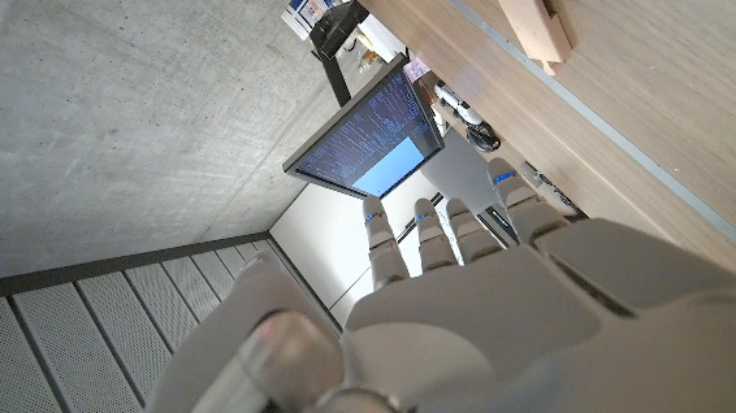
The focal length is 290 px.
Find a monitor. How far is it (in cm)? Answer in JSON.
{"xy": [376, 140], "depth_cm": 82.8}
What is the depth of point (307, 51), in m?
1.444
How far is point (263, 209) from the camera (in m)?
2.334
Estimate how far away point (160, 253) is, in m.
1.682
